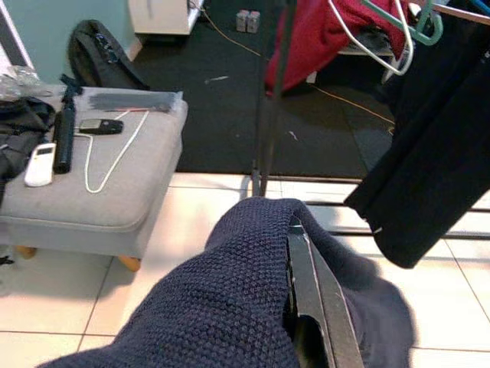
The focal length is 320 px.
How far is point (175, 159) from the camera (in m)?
1.024
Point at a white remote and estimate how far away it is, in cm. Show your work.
Location: (40, 168)
Opposite edges: (28, 163), (52, 166)
Apparent span = √((52 − 28)² + (166 − 163)²) = 24 px
Real span ≈ 5.6 cm
Distance = focal length × real span ÷ apparent span = 320 × 5.6 ÷ 24 = 74.7 cm
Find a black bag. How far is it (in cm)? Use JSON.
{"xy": [99, 61], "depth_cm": 133.9}
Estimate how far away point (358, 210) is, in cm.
86.2
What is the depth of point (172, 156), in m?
0.930
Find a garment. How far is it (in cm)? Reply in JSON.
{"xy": [213, 313], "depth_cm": 6.6}
